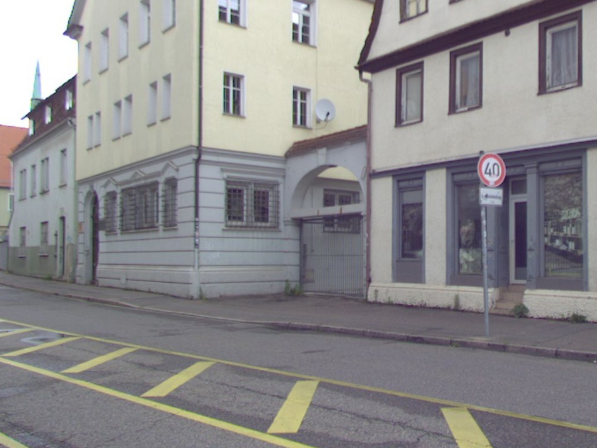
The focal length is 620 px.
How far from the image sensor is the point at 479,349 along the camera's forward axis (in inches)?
397

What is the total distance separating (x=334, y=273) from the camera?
73.7ft

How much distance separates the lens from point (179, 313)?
55.8ft

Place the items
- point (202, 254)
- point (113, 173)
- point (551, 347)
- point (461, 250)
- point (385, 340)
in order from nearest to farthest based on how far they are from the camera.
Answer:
point (551, 347) < point (385, 340) < point (461, 250) < point (202, 254) < point (113, 173)

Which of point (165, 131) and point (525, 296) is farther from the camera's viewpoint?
point (165, 131)

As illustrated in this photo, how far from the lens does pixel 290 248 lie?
21.2 m

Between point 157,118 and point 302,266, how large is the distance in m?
6.77

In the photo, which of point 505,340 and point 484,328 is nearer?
point 505,340

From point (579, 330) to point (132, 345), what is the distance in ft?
25.6

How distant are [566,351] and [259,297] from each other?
41.4ft

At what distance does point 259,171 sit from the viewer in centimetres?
2108

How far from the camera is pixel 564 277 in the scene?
12615 millimetres

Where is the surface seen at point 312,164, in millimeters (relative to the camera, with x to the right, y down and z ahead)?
(503, -1835, 20169)

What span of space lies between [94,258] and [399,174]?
658 inches

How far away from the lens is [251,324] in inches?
563

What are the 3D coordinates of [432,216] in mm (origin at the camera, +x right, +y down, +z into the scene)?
(3403, -191, 15564)

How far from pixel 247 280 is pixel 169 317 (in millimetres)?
4373

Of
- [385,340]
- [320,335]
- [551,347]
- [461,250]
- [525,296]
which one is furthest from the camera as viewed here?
[461,250]

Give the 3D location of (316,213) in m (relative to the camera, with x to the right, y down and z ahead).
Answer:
(0.59, -0.33, 19.99)

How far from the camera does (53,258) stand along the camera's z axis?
32888 millimetres

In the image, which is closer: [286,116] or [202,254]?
[202,254]

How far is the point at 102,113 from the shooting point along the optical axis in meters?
26.6

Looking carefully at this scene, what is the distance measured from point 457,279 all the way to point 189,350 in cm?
735
